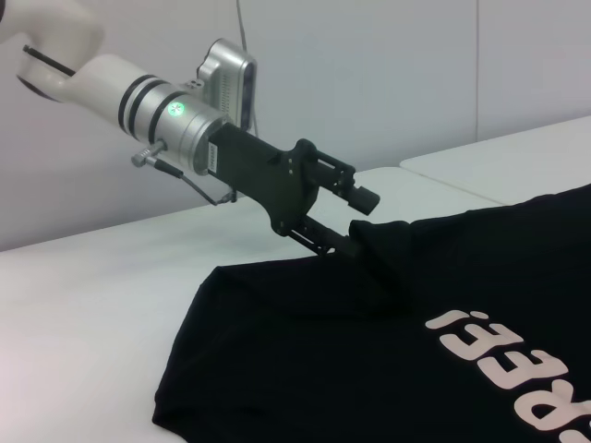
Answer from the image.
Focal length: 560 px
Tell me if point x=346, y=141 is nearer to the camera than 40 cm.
No
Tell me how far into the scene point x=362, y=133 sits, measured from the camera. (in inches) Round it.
35
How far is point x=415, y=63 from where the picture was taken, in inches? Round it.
35
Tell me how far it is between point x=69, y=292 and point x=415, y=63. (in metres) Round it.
0.61
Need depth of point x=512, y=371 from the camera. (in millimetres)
373
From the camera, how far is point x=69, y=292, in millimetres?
578
